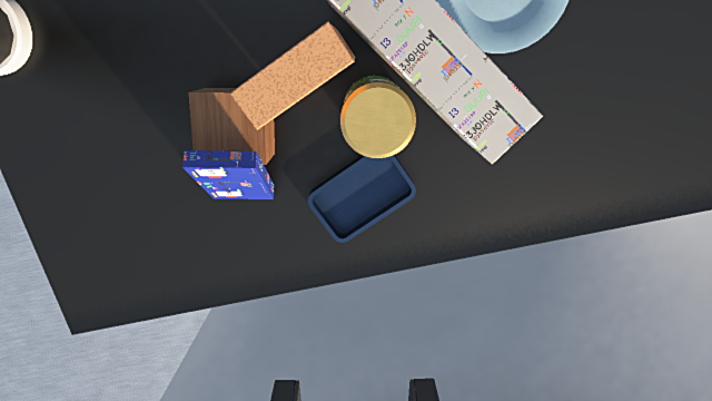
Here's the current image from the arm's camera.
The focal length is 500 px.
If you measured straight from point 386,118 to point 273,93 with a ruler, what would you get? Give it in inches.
4.4in
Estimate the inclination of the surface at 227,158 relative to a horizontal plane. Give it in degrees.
32 deg
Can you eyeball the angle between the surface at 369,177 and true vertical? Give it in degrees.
90 deg
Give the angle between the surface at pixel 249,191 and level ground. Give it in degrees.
58 deg
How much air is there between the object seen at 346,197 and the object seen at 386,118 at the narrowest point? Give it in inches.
0.4in
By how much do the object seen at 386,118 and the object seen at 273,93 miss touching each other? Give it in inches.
0.8in
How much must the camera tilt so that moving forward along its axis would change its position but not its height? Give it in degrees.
73 deg
